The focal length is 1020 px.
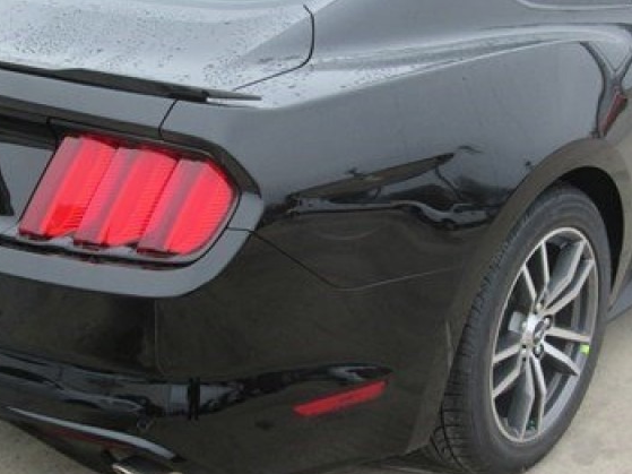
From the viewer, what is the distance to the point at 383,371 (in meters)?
2.10

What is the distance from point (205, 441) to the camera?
6.47 feet

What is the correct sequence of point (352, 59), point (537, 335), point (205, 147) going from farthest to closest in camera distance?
1. point (537, 335)
2. point (352, 59)
3. point (205, 147)

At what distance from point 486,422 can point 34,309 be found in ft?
3.54

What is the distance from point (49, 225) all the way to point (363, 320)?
633 millimetres

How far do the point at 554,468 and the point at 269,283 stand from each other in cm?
114

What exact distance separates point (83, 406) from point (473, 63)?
111 centimetres

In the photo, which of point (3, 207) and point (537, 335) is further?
point (537, 335)

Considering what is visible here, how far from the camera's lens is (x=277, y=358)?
1.96 m

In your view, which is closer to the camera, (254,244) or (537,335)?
(254,244)

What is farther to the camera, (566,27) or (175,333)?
(566,27)

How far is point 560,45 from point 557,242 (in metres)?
0.50

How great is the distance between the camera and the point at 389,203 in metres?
2.03

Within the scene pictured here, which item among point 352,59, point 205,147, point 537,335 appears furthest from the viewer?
point 537,335

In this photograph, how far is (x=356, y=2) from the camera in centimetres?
229

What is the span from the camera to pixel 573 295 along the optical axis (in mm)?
2662

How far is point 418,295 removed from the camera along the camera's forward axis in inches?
82.6

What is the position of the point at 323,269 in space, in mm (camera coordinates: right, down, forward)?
(15, 62, 1954)

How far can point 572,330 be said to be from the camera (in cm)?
272

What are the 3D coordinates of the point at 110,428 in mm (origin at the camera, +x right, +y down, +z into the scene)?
(-389, 360, 1957)

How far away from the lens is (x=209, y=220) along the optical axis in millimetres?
1863

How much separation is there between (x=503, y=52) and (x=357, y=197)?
635mm

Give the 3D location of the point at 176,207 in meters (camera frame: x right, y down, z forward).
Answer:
(-0.25, -0.05, 1.86)
